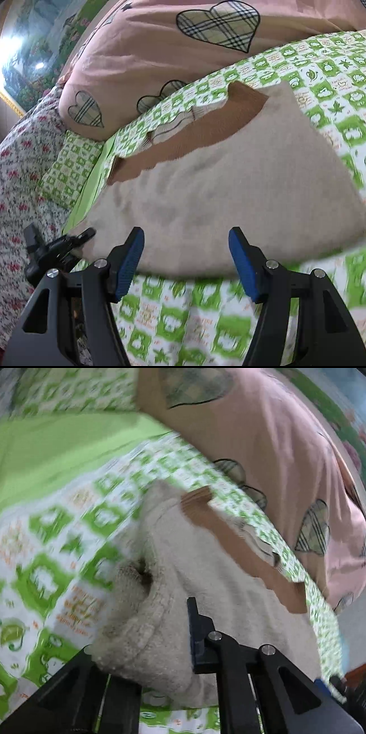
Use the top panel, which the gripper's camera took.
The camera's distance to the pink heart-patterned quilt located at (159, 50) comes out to 374mm.
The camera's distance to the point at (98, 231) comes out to 299mm.
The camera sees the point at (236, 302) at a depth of 125mm.
